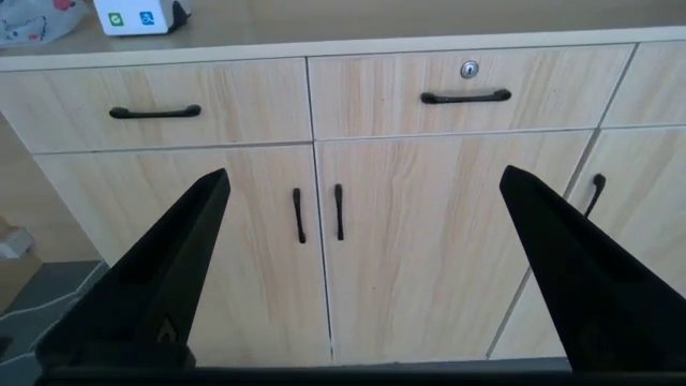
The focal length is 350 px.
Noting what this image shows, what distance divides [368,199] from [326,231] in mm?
94

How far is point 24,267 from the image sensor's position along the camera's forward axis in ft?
4.119

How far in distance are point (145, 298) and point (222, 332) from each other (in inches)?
32.44

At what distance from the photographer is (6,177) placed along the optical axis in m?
1.071

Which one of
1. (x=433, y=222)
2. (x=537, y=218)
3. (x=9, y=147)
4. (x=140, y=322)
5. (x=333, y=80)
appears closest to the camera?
(x=140, y=322)

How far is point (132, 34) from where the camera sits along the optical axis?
1.381ft

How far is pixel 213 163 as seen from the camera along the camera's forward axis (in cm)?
48.1

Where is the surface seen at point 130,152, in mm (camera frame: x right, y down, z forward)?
(-287, -55, 465)

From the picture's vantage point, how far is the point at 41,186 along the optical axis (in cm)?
109.3

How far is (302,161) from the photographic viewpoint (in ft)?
1.594

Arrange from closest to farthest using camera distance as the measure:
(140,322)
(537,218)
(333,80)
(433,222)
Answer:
(140,322)
(537,218)
(333,80)
(433,222)

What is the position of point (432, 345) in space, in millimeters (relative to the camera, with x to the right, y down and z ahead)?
(227, 391, 900)

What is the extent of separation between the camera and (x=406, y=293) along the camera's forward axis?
72.6 cm

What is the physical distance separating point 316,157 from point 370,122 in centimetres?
8.8

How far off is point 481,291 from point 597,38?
515 millimetres

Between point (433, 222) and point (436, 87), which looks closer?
point (436, 87)

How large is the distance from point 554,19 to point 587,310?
1.493ft

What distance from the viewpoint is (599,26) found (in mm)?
405

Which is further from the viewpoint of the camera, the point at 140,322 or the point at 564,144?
the point at 564,144

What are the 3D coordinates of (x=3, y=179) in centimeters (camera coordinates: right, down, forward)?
(-106.0, -4.6, 107.7)

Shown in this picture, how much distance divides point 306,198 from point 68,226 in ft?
3.718

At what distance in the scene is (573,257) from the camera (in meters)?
0.084
